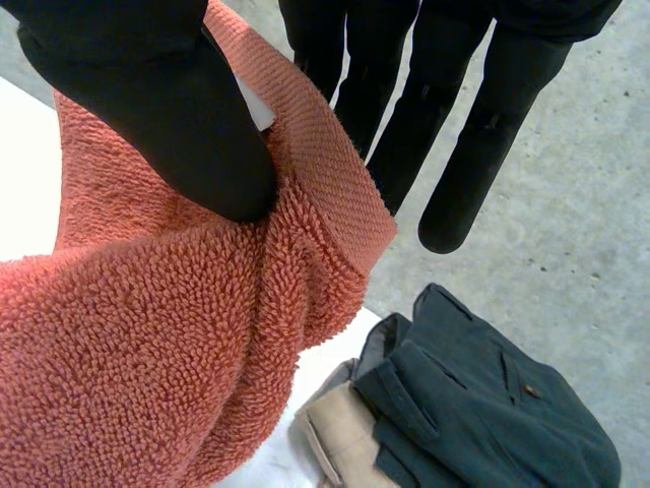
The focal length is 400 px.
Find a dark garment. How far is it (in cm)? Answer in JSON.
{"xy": [489, 414], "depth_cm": 25.5}
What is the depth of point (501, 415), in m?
0.26
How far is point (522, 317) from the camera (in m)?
0.63
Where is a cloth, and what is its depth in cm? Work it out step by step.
Pixel: (335, 419)
Edges: (310, 445), (374, 422)
Span in the image = √((374 − 310)² + (445 − 422)²) = 68 px
Actual span ≈ 5.0 cm
Depth = focal length × actual span / span in the image = 400 × 5.0 / 68 = 29.4 cm
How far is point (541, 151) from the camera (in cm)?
57.2
